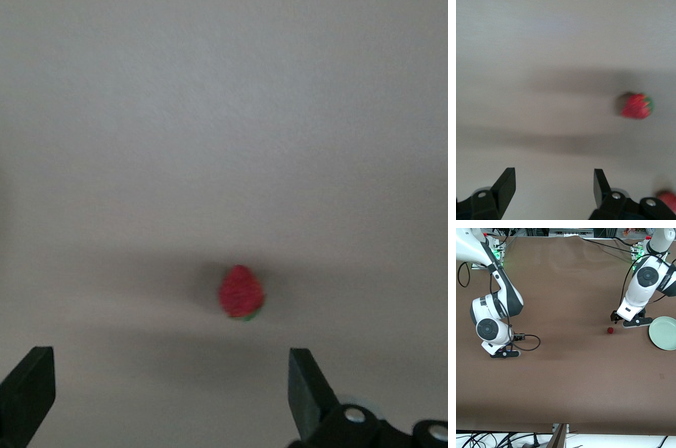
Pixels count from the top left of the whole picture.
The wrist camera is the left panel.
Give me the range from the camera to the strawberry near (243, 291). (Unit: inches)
10.5
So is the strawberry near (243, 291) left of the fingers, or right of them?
right
